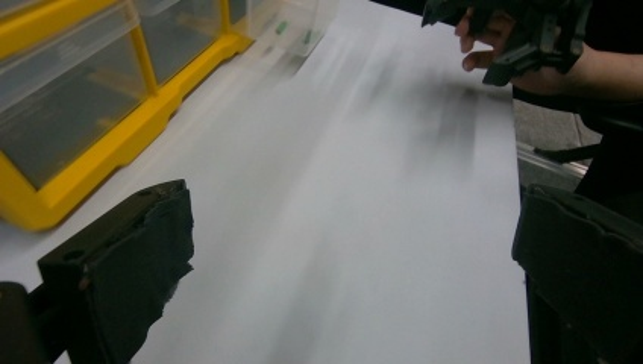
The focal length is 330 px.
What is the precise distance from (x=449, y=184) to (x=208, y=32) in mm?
279

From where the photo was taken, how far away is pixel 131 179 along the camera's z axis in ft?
0.830

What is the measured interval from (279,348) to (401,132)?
233 millimetres

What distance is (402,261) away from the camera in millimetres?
248

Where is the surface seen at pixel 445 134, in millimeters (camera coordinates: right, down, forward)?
(131, -51, 349)

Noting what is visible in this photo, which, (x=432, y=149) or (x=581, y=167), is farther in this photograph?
(x=581, y=167)

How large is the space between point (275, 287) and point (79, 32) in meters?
0.194

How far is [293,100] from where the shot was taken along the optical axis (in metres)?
0.343

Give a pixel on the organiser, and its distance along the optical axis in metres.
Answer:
[91,99], 0.224 metres

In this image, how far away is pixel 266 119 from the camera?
31.9cm

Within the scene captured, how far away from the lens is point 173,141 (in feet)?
0.929

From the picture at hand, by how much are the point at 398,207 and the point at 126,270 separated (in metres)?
0.238

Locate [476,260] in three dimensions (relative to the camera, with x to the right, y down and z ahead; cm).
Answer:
(12.3, 6.1, 25.9)

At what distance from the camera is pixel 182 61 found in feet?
0.995

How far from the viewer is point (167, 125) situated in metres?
0.293

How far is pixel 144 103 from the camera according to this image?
0.888ft

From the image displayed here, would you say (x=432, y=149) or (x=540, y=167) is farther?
(x=540, y=167)

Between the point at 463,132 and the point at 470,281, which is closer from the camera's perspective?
the point at 470,281
